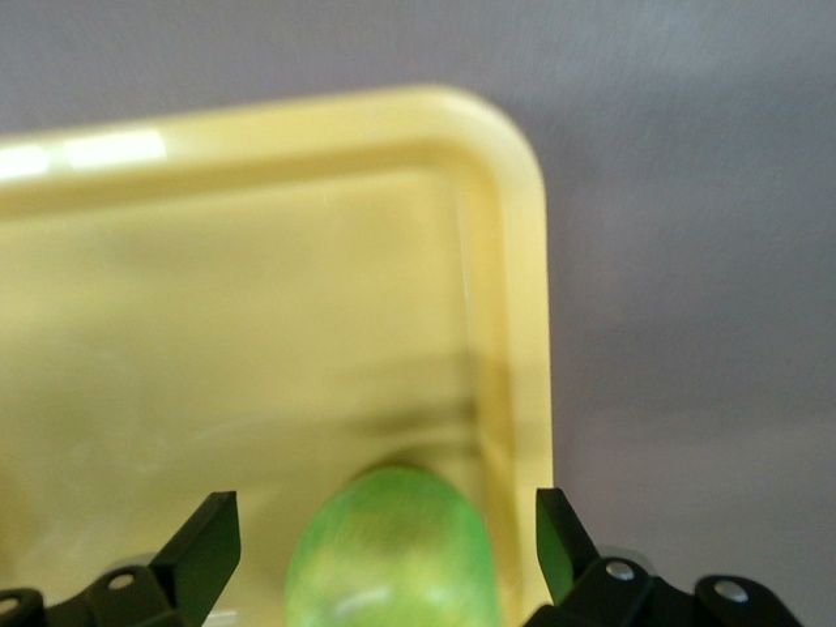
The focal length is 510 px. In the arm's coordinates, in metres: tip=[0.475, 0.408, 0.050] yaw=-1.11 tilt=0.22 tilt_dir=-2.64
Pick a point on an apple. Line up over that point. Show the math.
Apple: at (393, 555)
Going straight down, the gripper lands at: (392, 423)
Gap right in the image ≈ 0.001 m
Gap up in the image ≈ -0.013 m
Image right, in the arm's axes = (cos(yaw), sin(yaw)) = (cos(-1.11), sin(-1.11)) = (0.445, -0.896)
Image up, in the arm's axes = (-sin(yaw), cos(yaw)) = (0.896, 0.445)
Move = gap right · image right + gap up · image up = 0.001 · (0.445, -0.896) + (-0.013) · (0.896, 0.445) = (-0.011, -0.007) m
New position = tip + move = (0.475, 0.408) + (-0.011, -0.007) = (0.464, 0.401) m
Distance to move = √((-0.011)² + (-0.007)²) = 0.013 m
Lined up before moving (within 0.02 m)? 0.013 < 0.02, so yes
